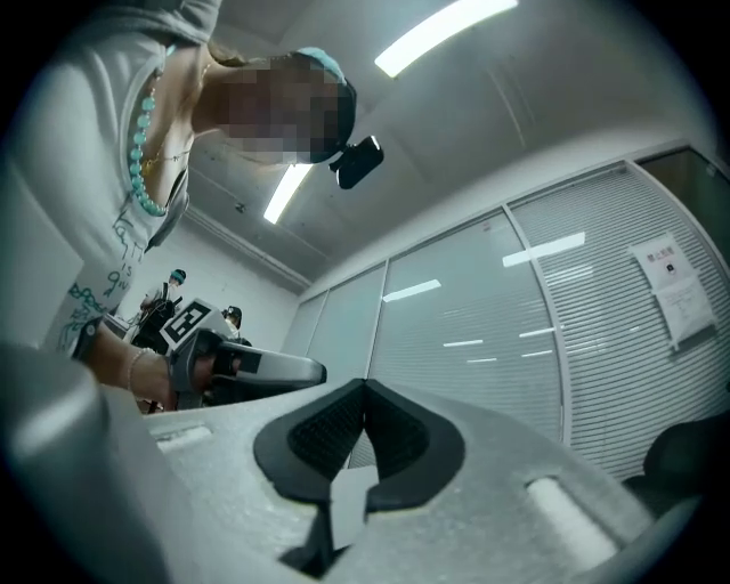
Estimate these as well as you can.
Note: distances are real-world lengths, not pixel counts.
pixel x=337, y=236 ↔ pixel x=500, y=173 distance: 2.62 metres
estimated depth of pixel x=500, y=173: 1.13 metres
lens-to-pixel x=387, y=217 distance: 2.38 metres
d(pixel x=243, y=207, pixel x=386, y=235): 2.56 metres
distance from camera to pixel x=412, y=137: 1.50 metres
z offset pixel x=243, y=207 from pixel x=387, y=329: 1.19 metres
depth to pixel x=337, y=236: 3.08 metres
